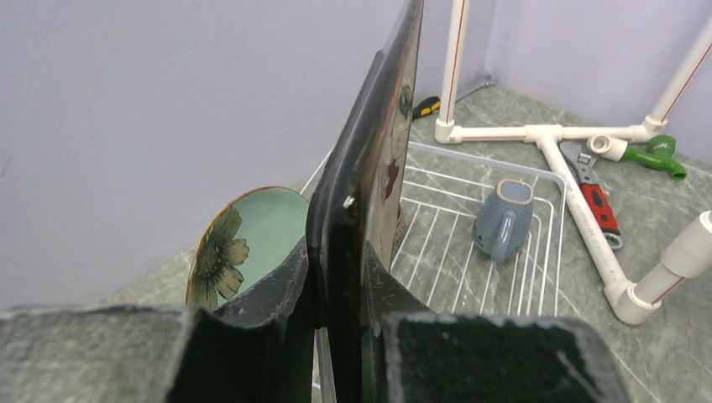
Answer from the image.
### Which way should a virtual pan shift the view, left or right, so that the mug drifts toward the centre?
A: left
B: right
B

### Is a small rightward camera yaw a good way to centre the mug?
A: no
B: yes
B

